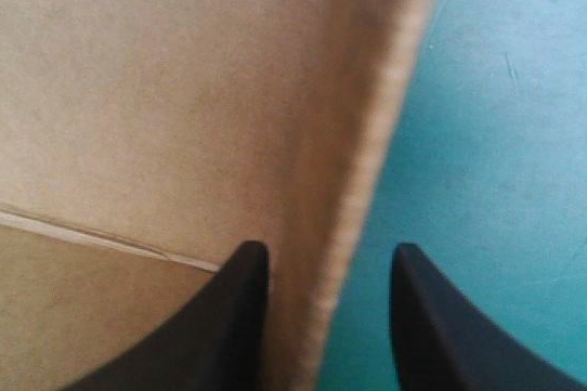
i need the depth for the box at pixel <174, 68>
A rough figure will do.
16 cm from the camera.
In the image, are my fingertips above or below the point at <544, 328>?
The fingertips appear above the point at <544, 328> in the image.
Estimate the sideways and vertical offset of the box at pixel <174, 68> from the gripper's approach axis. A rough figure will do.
Go 5 cm to the left and 4 cm up.
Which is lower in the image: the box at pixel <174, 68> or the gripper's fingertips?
The gripper's fingertips are lower in the image.
